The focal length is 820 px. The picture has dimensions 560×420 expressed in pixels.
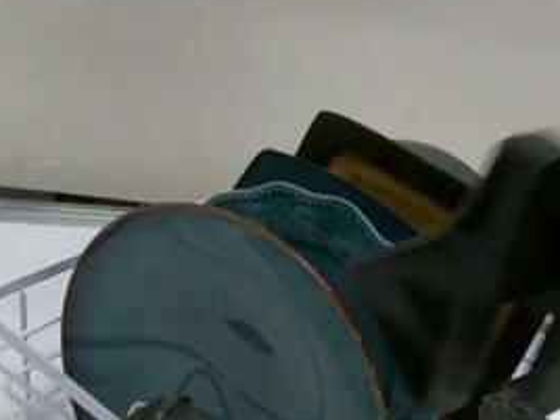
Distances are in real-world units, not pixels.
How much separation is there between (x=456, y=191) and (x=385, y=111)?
0.310 metres

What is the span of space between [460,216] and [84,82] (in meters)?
0.506

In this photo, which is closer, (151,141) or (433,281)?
(433,281)

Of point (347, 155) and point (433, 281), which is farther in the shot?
point (347, 155)

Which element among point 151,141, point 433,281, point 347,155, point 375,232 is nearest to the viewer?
point 433,281

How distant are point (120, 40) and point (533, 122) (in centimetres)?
42.5

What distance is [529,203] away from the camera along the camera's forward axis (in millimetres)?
228

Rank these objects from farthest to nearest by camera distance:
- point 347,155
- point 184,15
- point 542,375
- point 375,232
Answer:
point 184,15
point 347,155
point 375,232
point 542,375

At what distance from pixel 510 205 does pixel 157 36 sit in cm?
50.8

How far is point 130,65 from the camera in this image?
0.701 metres

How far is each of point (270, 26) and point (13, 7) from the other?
199 millimetres

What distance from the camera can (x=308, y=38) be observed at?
728mm

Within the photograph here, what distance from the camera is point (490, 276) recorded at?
243 mm

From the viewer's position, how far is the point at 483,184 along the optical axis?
0.239 meters

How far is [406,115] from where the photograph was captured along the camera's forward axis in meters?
0.801

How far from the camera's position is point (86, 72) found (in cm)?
69.4

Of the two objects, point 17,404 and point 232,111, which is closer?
point 17,404

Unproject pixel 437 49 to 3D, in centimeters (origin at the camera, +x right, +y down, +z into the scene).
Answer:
(14.7, -14.7, 76.8)

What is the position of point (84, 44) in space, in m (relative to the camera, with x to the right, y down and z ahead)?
(-0.151, -0.127, 0.681)

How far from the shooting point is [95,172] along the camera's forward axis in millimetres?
747

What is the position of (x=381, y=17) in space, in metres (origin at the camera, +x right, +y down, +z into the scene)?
(0.090, -0.166, 0.735)

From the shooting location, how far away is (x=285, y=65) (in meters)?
0.737

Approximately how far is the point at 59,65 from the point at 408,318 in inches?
18.76
